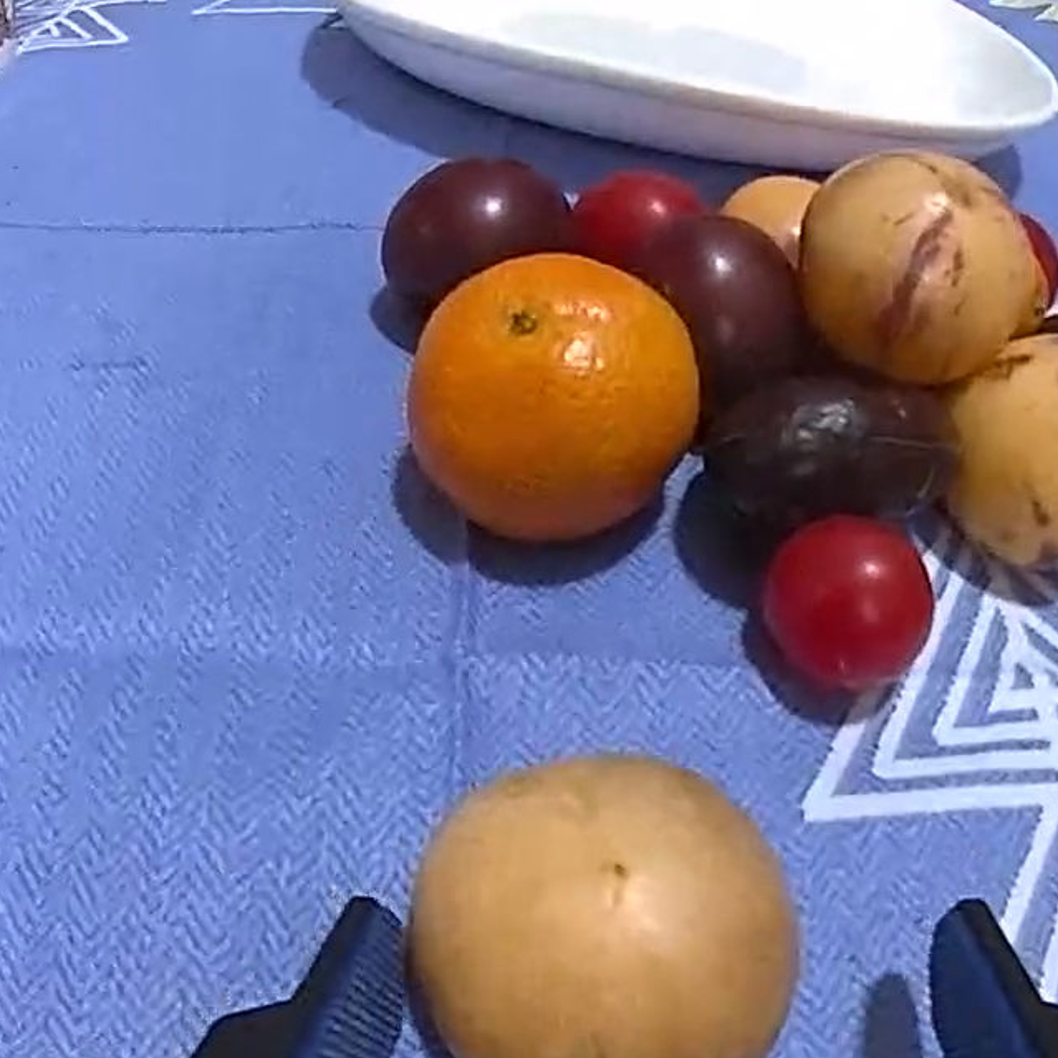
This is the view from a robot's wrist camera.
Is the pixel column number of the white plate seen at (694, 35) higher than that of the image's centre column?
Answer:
Yes.
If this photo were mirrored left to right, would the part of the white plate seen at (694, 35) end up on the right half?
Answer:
No.
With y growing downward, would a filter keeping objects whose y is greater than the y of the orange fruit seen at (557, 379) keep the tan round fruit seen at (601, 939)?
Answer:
Yes.
